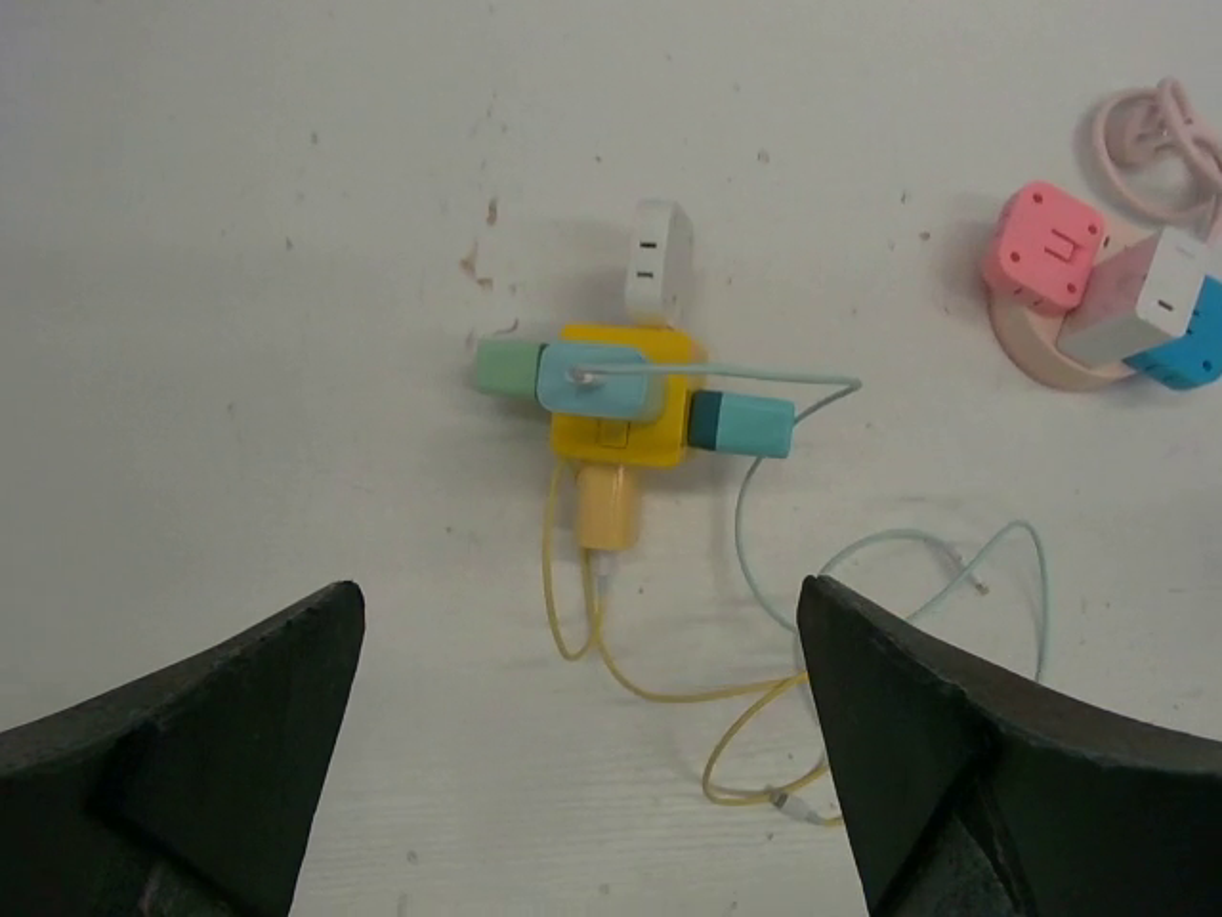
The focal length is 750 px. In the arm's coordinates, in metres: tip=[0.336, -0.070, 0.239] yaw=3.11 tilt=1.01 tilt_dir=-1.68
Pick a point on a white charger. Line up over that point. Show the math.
White charger: at (1142, 291)
Going straight down, the gripper lands at: (538, 588)
Gap right in the picture ≈ 0.286 m
Gap up in the picture ≈ 0.143 m
Picture right, in the arm's axes = (cos(yaw), sin(yaw)) = (cos(3.11), sin(3.11)) = (-1.000, 0.032)
Picture up, in the arm's axes = (-sin(yaw), cos(yaw)) = (-0.032, -1.000)
Move = gap right × picture right + gap up × picture up = 0.286 × (-1.000, 0.032) + 0.143 × (-0.032, -1.000) = (-0.291, -0.134) m
Target = tip + move = (0.336, -0.070) + (-0.291, -0.134) = (0.045, -0.204) m
Distance to move = √((-0.291)² + (-0.134)²) = 0.320 m
Already lined up (within 0.02 m)? 0.320 ≥ 0.02, so no
